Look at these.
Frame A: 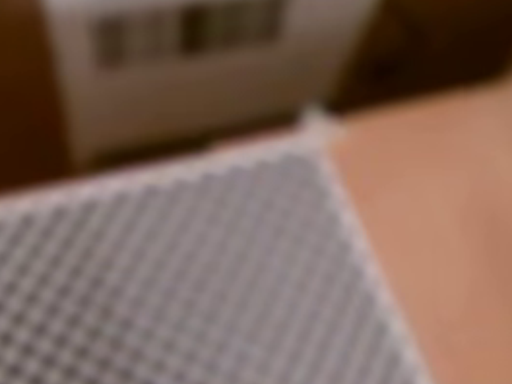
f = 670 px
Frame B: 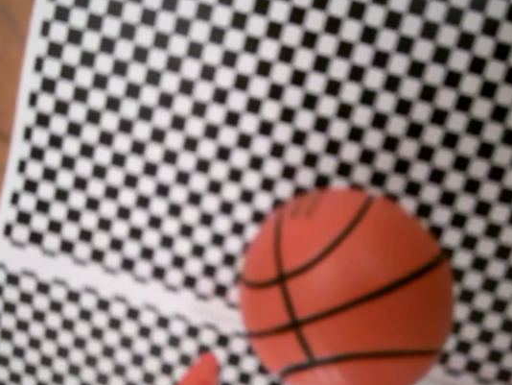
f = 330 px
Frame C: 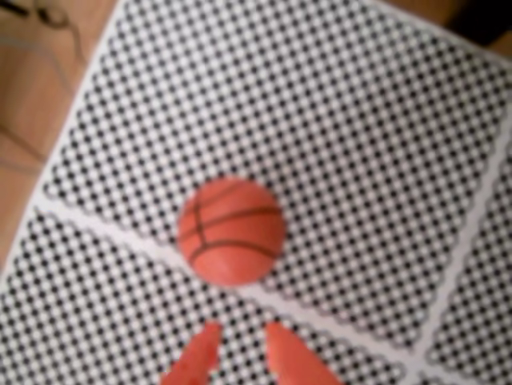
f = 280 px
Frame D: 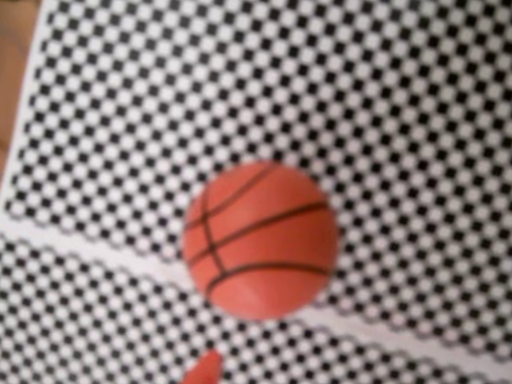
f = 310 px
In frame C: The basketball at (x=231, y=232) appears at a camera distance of 12 cm.
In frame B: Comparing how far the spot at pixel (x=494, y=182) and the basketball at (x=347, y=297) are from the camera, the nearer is the basketball at (x=347, y=297).
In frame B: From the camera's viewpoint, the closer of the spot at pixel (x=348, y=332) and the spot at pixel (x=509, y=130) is the spot at pixel (x=348, y=332).
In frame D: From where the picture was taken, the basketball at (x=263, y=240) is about 9 cm away.
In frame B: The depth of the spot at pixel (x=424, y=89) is 12 cm.
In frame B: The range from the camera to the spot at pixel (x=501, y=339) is 13 cm.
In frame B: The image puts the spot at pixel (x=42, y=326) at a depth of 14 cm.
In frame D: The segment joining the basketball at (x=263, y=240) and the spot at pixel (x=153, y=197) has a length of 8 cm.
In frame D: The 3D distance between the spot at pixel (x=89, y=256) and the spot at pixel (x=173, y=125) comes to 8 cm.
